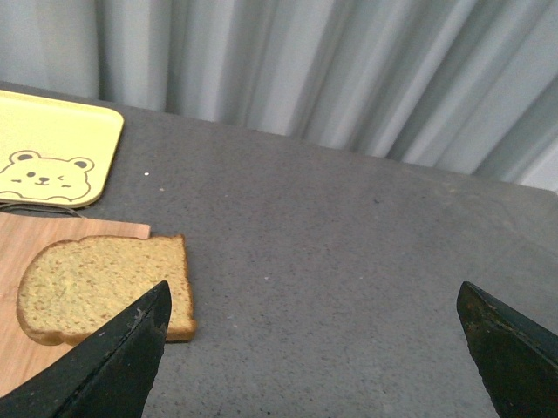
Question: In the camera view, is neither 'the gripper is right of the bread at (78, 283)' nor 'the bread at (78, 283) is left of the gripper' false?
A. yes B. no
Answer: A

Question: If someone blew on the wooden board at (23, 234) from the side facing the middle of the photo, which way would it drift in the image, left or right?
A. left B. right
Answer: A

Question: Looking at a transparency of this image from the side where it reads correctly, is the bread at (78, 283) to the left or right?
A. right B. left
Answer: B

